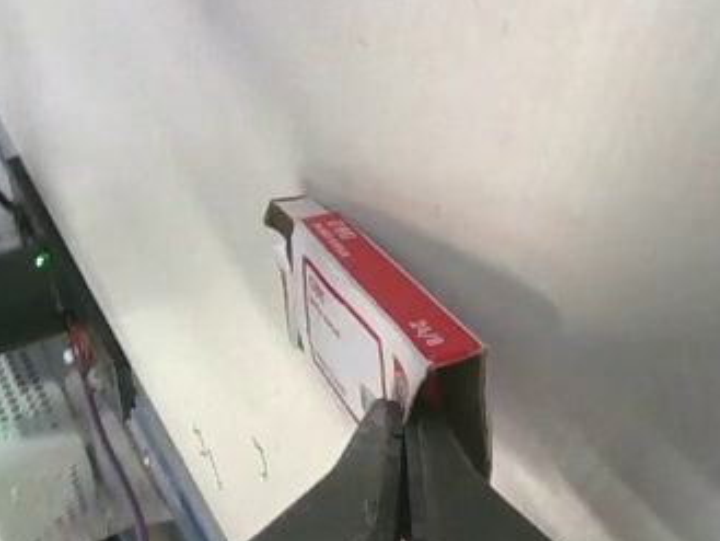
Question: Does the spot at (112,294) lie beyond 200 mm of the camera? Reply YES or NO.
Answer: YES

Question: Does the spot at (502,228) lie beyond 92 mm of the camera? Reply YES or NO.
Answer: YES

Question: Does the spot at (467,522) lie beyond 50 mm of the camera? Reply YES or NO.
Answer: YES

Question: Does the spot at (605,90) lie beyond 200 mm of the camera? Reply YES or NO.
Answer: NO

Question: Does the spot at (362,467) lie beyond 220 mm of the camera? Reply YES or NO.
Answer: NO

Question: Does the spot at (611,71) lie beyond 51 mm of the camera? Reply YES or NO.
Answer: YES

